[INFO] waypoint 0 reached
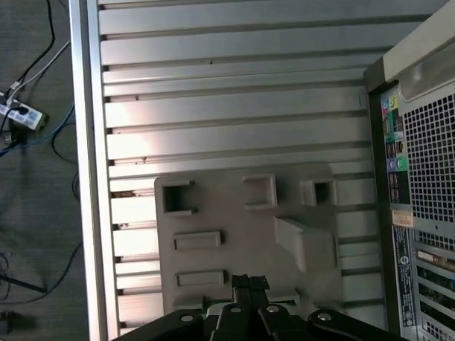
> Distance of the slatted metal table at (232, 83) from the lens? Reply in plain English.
37cm or so.
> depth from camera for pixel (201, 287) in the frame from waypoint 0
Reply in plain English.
34cm, roughly.
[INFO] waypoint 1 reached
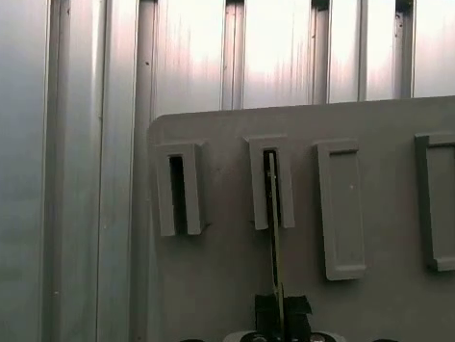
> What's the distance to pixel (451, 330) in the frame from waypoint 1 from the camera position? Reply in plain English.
Its depth is about 17cm.
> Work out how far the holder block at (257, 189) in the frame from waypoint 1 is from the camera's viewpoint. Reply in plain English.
Estimated at 15cm.
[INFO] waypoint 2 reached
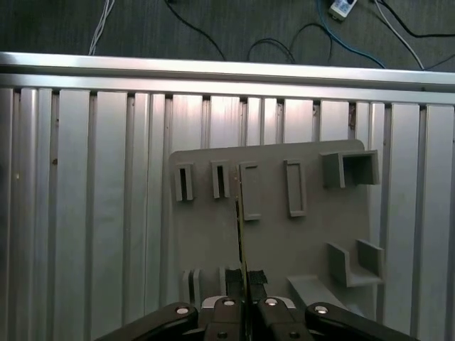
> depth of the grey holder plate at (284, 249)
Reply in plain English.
Around 30cm.
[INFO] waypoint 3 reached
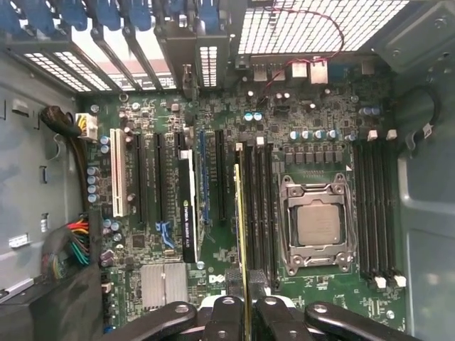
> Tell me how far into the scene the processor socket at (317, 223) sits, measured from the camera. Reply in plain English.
The processor socket at (317, 223) sits about 28cm away.
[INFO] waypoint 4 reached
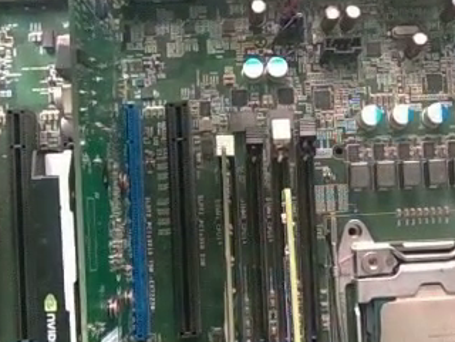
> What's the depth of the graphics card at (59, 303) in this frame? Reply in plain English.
Around 15cm.
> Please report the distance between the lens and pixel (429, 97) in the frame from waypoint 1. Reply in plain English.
16cm, roughly.
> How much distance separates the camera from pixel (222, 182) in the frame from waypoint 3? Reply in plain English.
That's 28cm.
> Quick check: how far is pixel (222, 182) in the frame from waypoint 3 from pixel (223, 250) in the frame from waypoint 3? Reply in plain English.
Looks like 7cm.
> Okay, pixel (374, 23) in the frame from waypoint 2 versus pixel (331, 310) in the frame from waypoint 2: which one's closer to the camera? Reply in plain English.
Pixel (331, 310) in the frame from waypoint 2 is closer.
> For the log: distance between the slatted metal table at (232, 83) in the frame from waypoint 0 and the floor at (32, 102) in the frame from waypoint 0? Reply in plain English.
I get 116cm.
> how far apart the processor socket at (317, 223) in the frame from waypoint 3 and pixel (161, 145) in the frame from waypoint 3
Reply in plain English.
Roughly 17cm in a straight line.
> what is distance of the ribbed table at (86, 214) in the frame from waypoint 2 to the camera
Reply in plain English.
Close to 30cm.
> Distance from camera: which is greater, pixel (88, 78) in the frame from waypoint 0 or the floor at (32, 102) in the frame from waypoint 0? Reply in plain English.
The floor at (32, 102) in the frame from waypoint 0 is the farther one.
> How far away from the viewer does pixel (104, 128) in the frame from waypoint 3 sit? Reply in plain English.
I'd say 29cm.
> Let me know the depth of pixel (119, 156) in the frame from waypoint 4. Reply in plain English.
20cm.
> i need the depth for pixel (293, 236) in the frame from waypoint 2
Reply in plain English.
Maybe 30cm.
